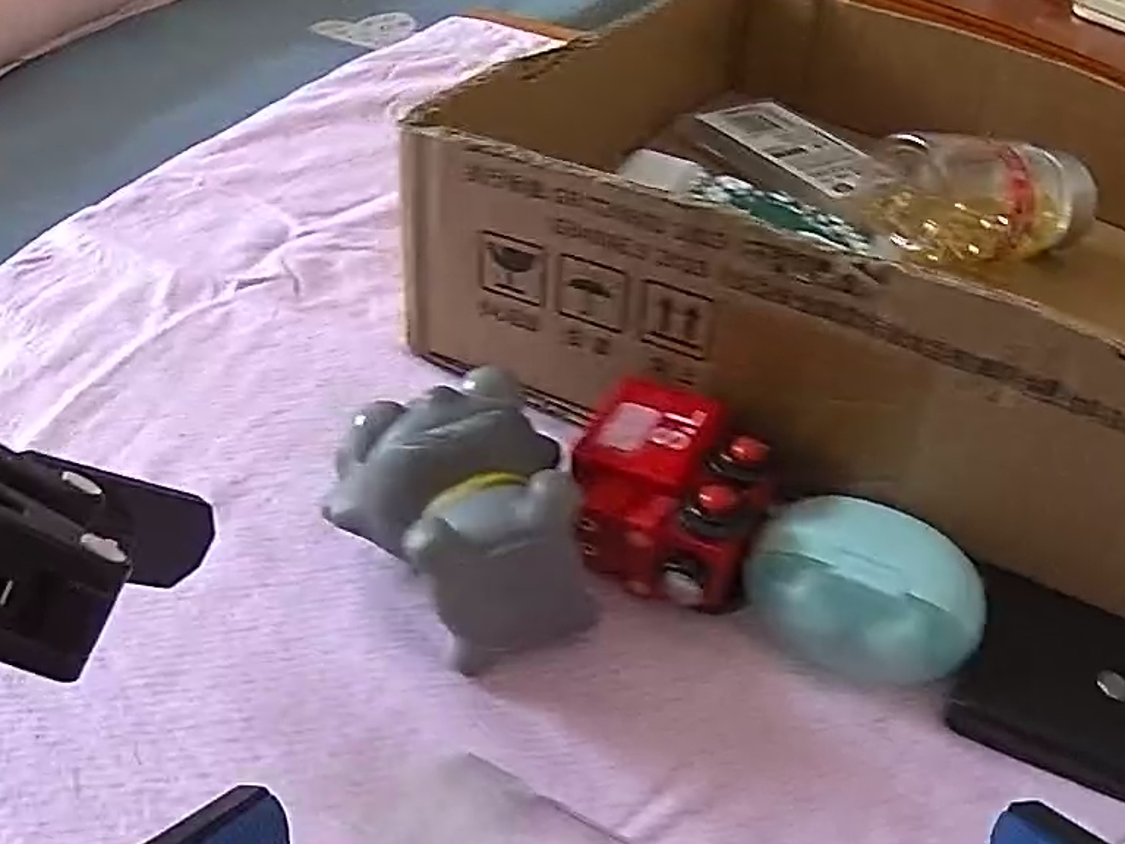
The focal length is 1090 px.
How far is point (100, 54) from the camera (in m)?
0.661
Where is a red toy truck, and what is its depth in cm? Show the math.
Position in the image: (676, 488)
Edges: (572, 462), (758, 525)
Size in pixels = sqrt((758 - 572)**2 + (525 - 462)**2) = 196 px
True size ~ 4.8 cm
Depth = focal length * true size / size in pixels = 1090 * 4.8 / 196 = 26.7 cm
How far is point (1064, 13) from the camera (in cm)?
92.7
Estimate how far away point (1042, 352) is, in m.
0.234
